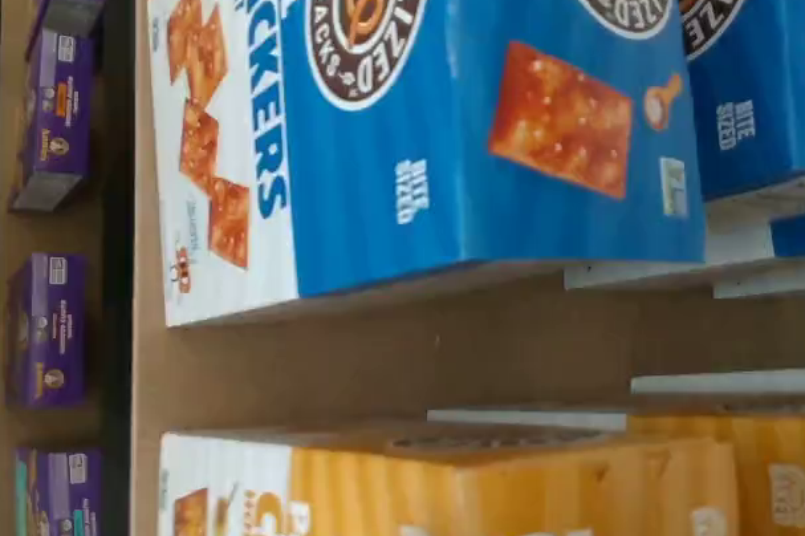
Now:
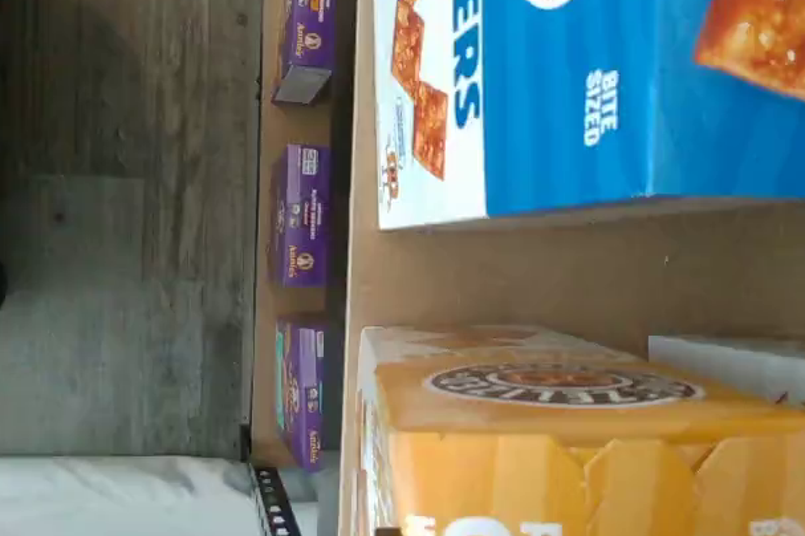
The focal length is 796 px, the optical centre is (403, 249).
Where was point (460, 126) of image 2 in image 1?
[265, 216]
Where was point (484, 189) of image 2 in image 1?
[295, 272]
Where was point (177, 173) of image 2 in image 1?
out of view
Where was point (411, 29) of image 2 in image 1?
[204, 130]
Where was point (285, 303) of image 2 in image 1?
[27, 429]
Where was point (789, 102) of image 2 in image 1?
[560, 184]
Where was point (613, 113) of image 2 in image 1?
[424, 195]
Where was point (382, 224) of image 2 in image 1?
[171, 321]
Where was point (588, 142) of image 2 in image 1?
[401, 221]
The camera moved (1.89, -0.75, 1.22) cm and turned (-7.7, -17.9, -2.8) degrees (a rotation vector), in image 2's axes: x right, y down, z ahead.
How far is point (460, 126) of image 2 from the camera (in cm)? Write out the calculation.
Match in image 1: (265, 216)
Lens distortion: small
With the camera's turn undone = (265, 216) rotated by (7.7, 17.9, 2.8) degrees = (520, 106)
Shift in x = 520 - 460 = 60 px
Pixels from centre = 520 - 403 = 117 px
Depth = (focal length × move right - pixels from centre × move ahead) / shift = (796 × 1.89 - 117 × 1.22) / 60 = (1504.44 - 142.74) / 60 = 1361.7 / 60 = 22.7 cm
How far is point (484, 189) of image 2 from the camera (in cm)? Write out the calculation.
Match in image 1: (295, 272)
Lens distortion: small
With the camera's turn undone = (295, 272) rotated by (7.7, 17.9, 2.8) degrees = (548, 164)
Shift in x = 548 - 484 = 64 px
Pixels from centre = 548 - 403 = 145 px
Depth = (focal length × move right - pixels from centre × move ahead) / shift = (796 × 1.89 - 145 × 1.22) / 64 = (1504.44 - 176.9) / 64 = 1327.54 / 64 = 20.7 cm
